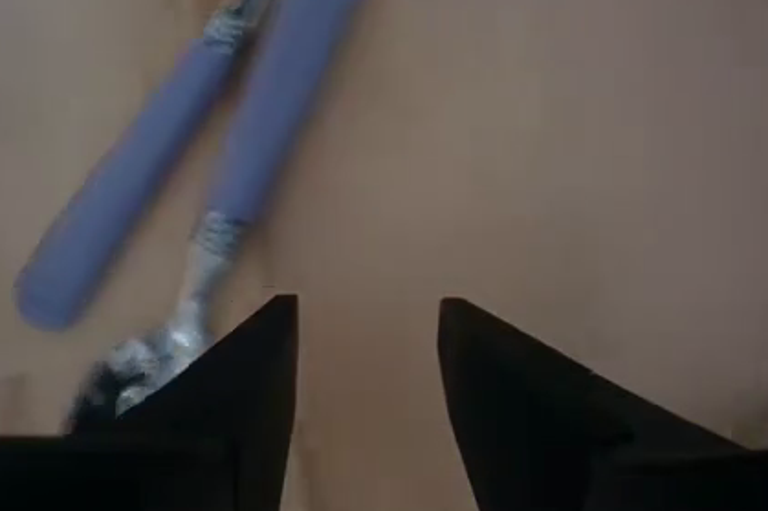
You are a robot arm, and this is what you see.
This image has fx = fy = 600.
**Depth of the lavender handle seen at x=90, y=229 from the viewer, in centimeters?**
14.8 cm

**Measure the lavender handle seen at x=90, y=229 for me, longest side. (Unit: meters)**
0.084 m

